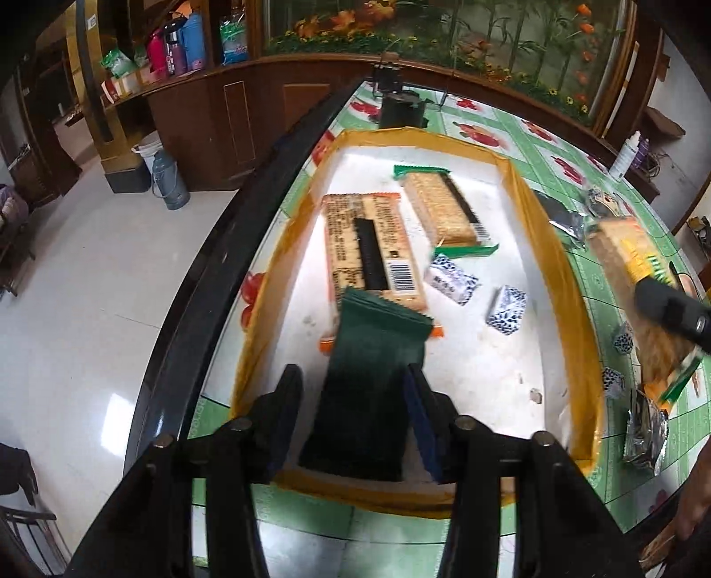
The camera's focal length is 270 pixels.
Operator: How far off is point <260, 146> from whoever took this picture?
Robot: 128.4 cm.
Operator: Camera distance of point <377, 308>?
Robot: 14.1 cm.
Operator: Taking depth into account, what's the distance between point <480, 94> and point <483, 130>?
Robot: 89.9 cm.
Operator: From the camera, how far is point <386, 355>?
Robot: 13.5 cm.
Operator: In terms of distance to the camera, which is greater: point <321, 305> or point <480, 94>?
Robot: Point <480, 94>.
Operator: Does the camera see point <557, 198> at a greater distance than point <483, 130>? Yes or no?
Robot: No.
